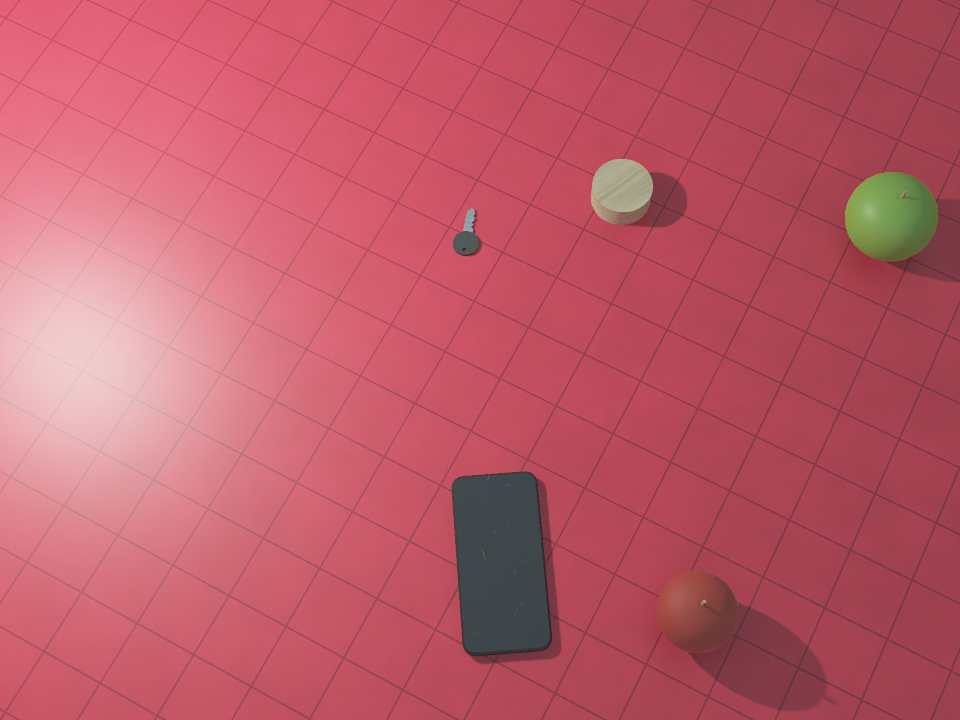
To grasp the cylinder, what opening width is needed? 0.05 metres
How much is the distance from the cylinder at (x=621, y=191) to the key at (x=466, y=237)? 0.14 metres
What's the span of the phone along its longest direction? 0.15 metres
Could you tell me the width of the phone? 0.07 metres
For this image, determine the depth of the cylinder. 1.23 metres
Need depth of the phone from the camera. 1.12 metres
